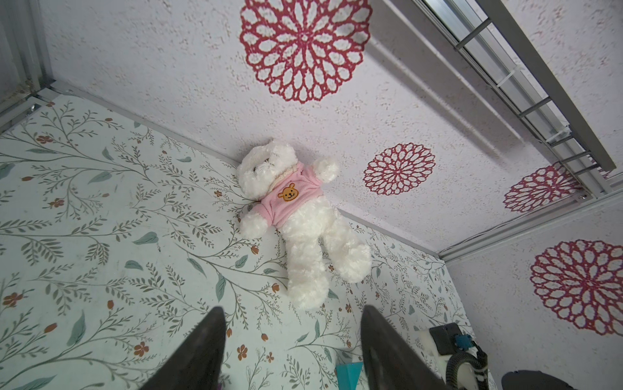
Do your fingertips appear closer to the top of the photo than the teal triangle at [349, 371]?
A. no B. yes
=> B
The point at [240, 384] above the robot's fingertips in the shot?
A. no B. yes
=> A
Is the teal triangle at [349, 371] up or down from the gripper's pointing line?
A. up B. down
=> B
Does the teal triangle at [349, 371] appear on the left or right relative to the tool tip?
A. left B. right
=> B
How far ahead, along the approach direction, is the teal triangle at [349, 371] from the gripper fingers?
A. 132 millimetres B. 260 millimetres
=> A
